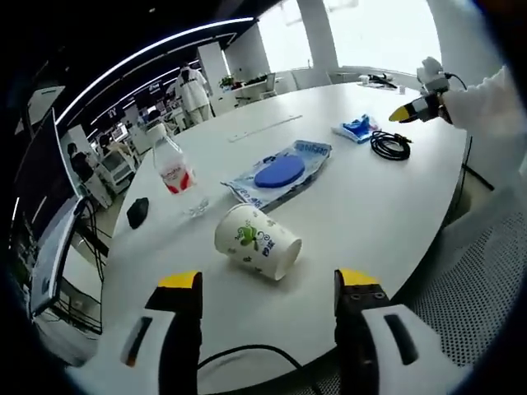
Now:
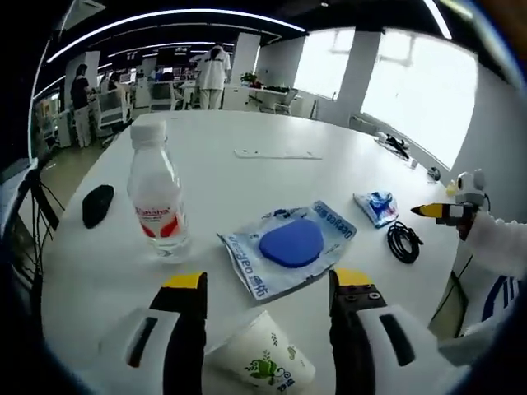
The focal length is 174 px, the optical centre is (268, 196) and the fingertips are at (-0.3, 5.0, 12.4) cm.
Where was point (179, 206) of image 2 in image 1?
[186, 164]
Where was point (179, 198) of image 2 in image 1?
[184, 159]
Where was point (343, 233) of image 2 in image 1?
[321, 153]
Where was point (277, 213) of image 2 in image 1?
[265, 160]
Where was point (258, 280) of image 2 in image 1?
[254, 199]
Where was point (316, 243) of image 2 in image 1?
[298, 166]
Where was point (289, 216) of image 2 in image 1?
[275, 158]
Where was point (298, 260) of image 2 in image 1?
[283, 178]
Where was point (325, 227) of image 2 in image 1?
[305, 155]
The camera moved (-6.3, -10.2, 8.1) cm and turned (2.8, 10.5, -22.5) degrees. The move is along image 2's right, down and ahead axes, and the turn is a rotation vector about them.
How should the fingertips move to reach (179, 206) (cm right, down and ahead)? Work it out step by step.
Match in image 1: (186, 164)
Lens distortion: too large to triangulate
Depth ~ 14.8 cm
Right of the camera ~ -8.4 cm
Down from the camera ~ 1.0 cm
Offset = (right, down, depth) - fingertips = (-8.4, 1.0, 14.8) - (-0.3, 5.0, 12.4) = (-8.1, -4.0, 2.4) cm
Would the fingertips close on that exact spot? no
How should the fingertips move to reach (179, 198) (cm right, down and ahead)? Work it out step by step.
Match in image 1: (184, 159)
Lens distortion: too large to triangulate
Depth ~ 14.8 cm
Right of the camera ~ -8.3 cm
Down from the camera ~ 0.3 cm
Offset = (right, down, depth) - fingertips = (-8.3, 0.3, 14.8) - (-0.3, 5.0, 12.4) = (-8.0, -4.7, 2.4) cm
Would the fingertips close on that exact spot? no
